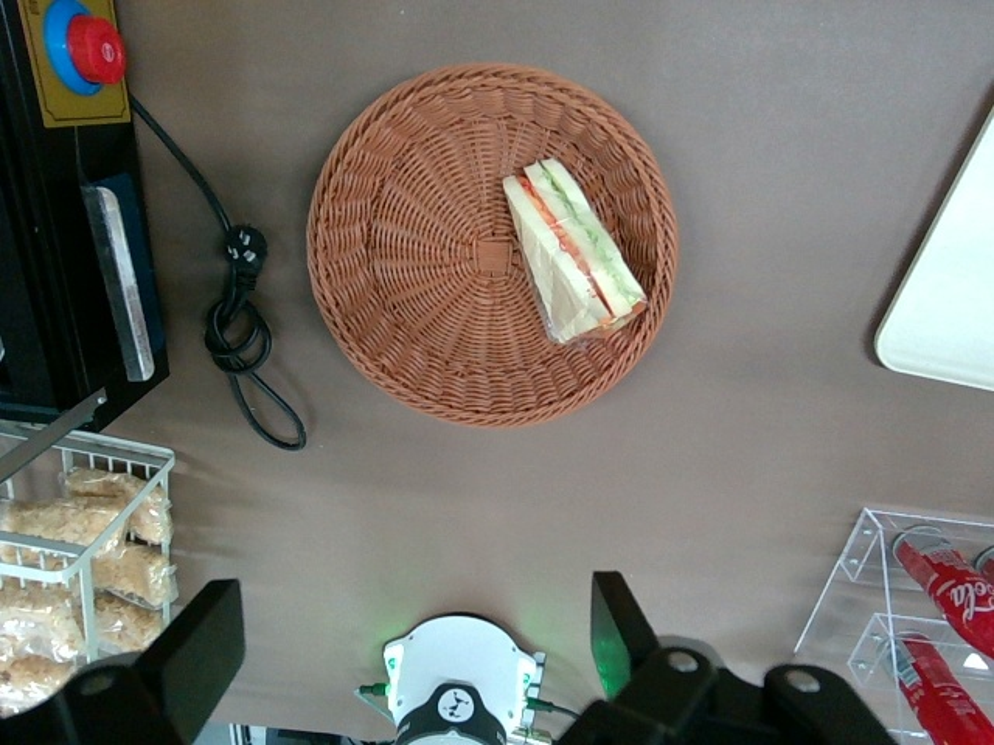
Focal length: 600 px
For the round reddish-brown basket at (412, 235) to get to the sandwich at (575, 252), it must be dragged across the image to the right.
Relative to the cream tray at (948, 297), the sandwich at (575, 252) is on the left in the image.
